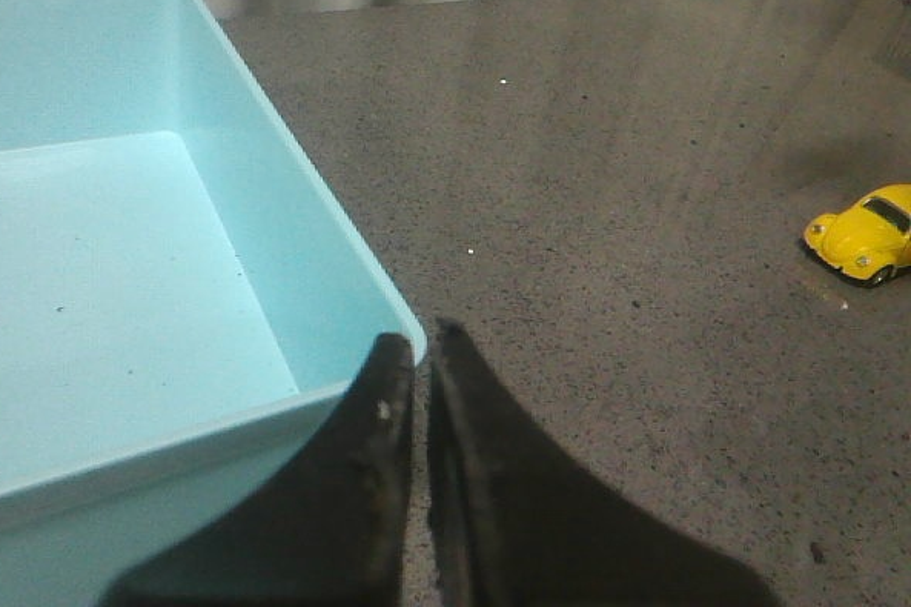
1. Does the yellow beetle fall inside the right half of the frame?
Yes
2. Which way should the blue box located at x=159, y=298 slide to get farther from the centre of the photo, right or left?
Left
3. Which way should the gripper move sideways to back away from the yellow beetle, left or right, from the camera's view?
Left
